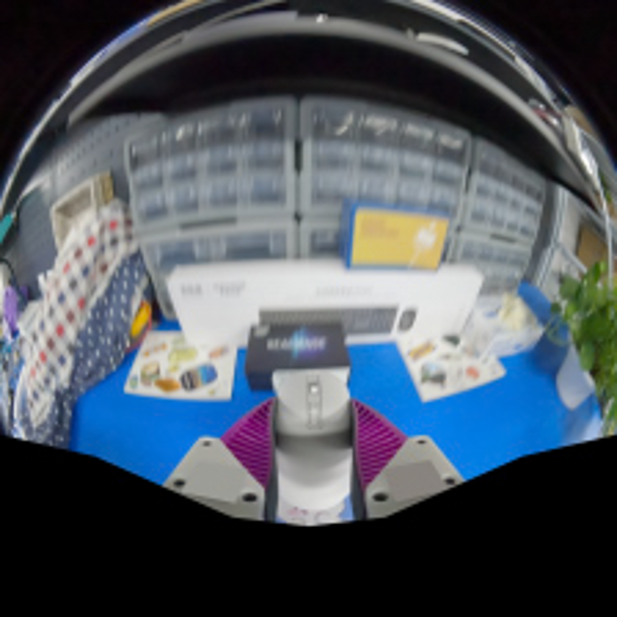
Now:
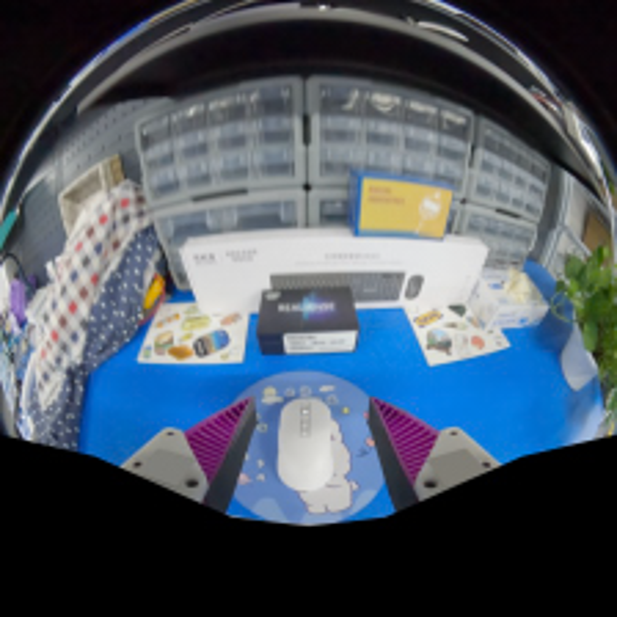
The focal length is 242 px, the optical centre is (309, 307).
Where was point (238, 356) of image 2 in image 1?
[226, 392]
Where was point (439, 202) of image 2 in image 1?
[434, 233]
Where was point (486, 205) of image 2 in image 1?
[480, 231]
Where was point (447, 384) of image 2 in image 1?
[441, 418]
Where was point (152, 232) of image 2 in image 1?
[140, 258]
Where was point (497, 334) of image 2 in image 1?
[492, 363]
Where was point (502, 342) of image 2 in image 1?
[497, 371]
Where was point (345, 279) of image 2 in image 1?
[337, 313]
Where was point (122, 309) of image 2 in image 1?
[108, 336]
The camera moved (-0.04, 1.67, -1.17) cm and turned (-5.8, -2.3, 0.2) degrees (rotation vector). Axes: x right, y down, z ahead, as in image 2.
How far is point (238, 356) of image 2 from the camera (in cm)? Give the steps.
Same point in image 1: (226, 392)
Lens distortion: too large to triangulate
Depth by eye ≈ 35.6 cm
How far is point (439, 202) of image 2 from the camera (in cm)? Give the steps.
Same point in image 1: (434, 233)
Lens distortion: too large to triangulate
Depth by eye ≈ 28.7 cm
